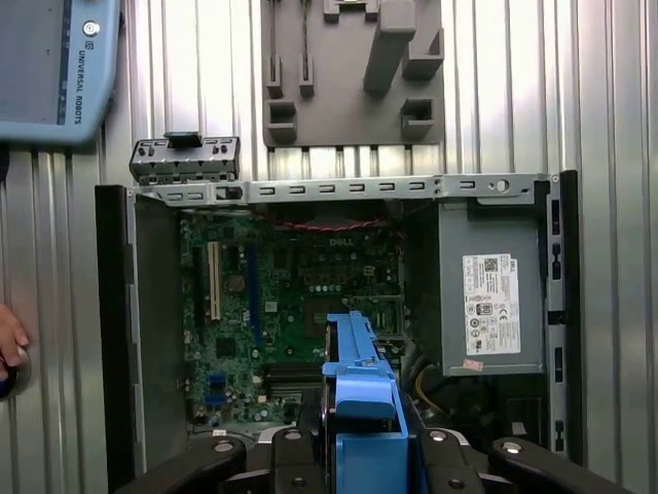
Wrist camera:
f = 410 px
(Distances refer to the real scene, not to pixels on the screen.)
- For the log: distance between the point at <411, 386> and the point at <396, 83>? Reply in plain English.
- I get 34.2cm.
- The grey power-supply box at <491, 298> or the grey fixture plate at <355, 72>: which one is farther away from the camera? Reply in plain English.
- The grey fixture plate, by depth.
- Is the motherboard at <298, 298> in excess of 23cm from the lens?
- Yes.
